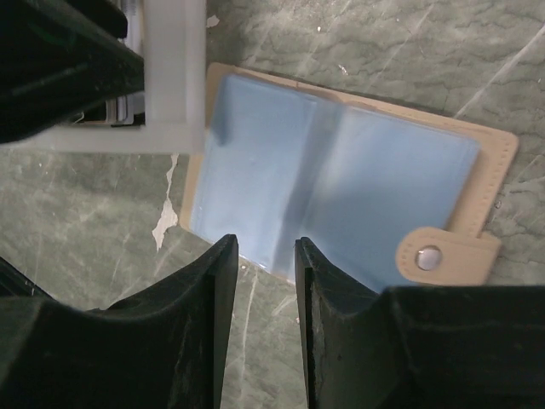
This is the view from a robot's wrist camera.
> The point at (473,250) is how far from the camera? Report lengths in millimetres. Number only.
139
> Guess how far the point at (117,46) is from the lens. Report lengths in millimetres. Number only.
149
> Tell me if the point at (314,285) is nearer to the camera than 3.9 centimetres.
No
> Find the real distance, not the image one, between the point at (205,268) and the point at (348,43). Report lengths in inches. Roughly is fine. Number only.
5
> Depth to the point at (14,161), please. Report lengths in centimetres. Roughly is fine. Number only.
31
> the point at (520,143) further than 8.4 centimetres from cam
Yes
